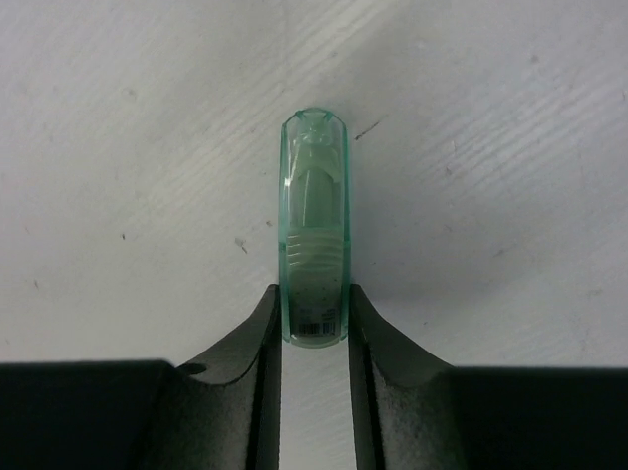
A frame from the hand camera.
**Question:** distance the green capsule located at 314,214 and the point at 204,152
**Answer:** In the real scene, the green capsule located at 314,214 and the point at 204,152 are separated by 46 mm, point to point.

**Question:** Locate a white counter with one point.
**Answer:** 513,143

**Question:** What's the z-distance of the point at 223,137 from the camera?
**Answer:** Measured from the camera, the point at 223,137 is 135 mm away.

**Question:** The point at 405,39 — depth?
**Answer:** Along the camera's viewing axis, the point at 405,39 is 115 mm out.

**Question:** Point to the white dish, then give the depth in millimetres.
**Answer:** I can't find the white dish in this picture.

